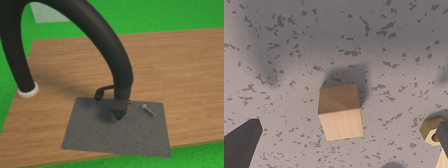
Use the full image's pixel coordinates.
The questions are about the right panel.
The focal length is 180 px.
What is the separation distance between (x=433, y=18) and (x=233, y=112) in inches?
5.28

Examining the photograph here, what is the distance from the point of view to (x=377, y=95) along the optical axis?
119 millimetres

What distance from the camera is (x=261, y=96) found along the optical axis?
11.8 cm

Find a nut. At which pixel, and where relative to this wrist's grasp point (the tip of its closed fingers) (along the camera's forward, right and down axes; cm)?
(430, 129), offset (2.4, 5.7, 0.8)

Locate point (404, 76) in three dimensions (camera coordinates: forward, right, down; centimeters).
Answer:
(11.1, 4.1, -0.5)

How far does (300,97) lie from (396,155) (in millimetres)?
100

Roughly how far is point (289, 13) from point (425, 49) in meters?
0.075

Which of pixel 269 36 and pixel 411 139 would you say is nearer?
pixel 269 36

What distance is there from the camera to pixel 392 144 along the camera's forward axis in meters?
0.149

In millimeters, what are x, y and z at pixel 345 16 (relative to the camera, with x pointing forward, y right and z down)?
(90, 5, -33)

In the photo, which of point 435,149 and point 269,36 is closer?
point 269,36

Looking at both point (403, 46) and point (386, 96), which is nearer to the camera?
point (403, 46)

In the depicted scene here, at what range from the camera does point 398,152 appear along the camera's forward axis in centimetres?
15.5

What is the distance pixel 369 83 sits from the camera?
0.114 m

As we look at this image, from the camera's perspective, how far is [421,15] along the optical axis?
0.091 m

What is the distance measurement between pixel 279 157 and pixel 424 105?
12.3 centimetres

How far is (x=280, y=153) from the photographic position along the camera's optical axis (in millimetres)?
153

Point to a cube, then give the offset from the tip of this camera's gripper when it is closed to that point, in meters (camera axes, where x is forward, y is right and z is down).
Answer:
(340, 112), offset (-0.004, -0.005, -0.008)

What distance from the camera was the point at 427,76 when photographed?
0.112m
